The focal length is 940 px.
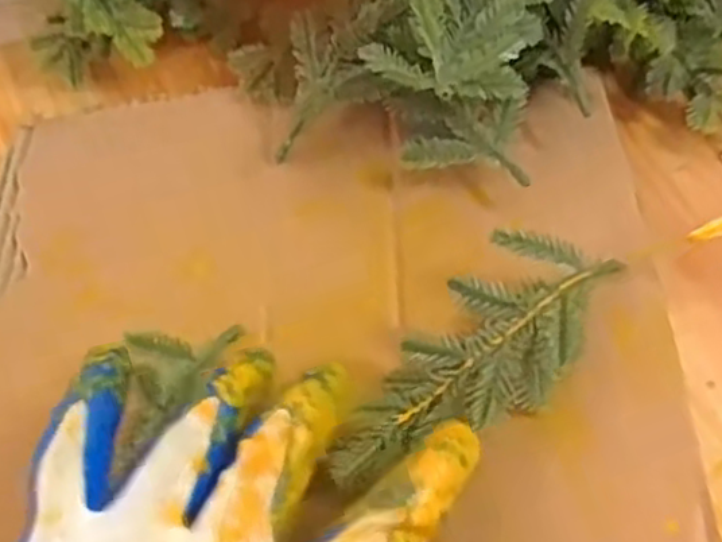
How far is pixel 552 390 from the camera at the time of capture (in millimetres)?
302

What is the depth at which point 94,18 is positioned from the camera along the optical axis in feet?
1.396

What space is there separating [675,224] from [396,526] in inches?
7.24

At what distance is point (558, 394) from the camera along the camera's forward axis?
301mm

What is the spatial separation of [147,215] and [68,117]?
0.078 metres

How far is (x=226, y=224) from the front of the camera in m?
0.385

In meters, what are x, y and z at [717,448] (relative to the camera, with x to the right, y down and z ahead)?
(0.119, 0.059, 0.310)

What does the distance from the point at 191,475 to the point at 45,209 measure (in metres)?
0.182

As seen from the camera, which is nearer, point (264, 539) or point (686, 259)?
point (264, 539)

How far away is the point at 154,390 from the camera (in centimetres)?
30.4

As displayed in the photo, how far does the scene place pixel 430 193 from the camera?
1.218ft

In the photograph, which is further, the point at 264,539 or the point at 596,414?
the point at 596,414

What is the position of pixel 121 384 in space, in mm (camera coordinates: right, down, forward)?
(-72, 34, 285)

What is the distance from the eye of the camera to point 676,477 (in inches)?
10.97

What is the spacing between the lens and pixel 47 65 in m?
0.451

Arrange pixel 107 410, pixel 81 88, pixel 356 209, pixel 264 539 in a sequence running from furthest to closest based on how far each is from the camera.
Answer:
pixel 81 88 → pixel 356 209 → pixel 107 410 → pixel 264 539

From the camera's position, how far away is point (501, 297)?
1.000 ft

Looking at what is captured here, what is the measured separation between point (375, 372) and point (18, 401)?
0.423ft

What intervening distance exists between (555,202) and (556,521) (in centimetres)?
12.5

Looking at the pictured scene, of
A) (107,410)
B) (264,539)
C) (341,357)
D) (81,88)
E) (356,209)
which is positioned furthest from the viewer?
(81,88)

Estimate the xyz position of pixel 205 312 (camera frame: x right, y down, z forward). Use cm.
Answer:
(-6.0, 1.6, 36.2)

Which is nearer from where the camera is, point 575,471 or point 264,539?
point 264,539

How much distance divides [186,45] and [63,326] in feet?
0.556
